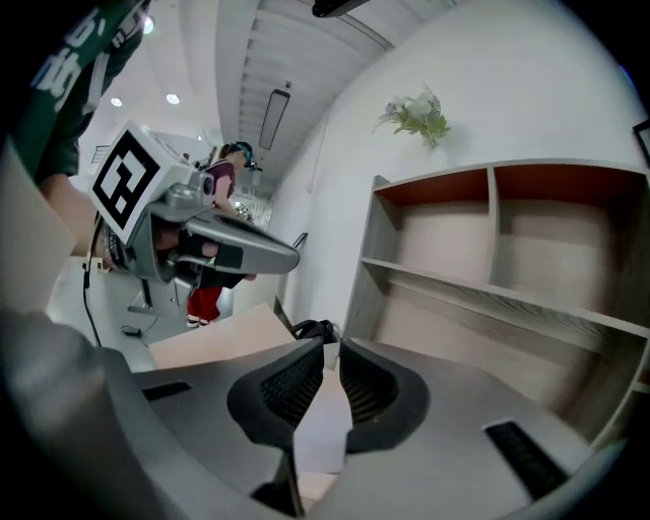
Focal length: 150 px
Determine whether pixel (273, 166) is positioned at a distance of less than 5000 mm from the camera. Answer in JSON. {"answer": true}
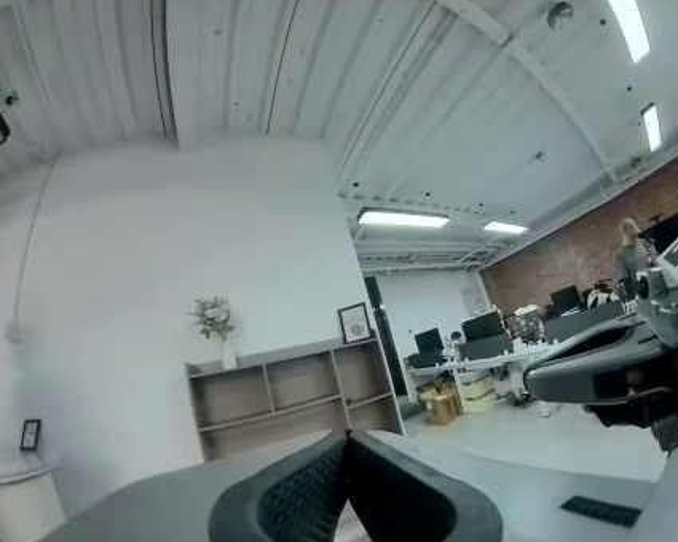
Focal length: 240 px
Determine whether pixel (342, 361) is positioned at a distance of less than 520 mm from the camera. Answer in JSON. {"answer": false}
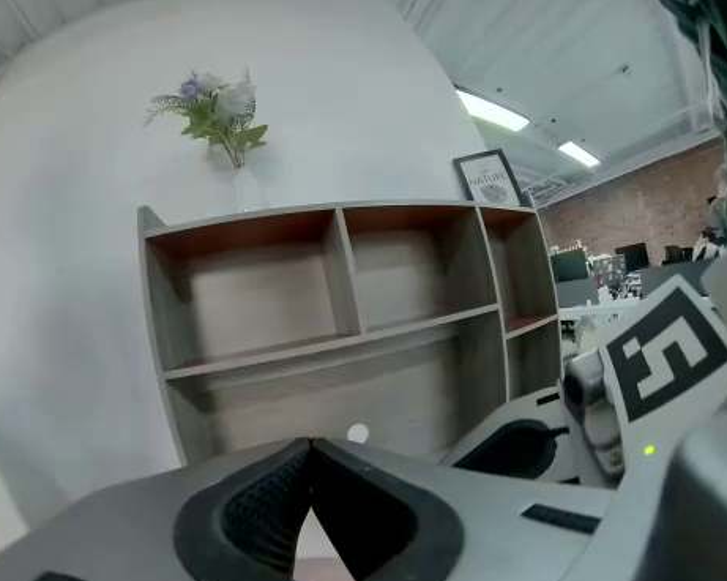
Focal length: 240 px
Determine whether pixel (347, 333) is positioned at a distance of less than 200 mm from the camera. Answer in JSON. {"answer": false}
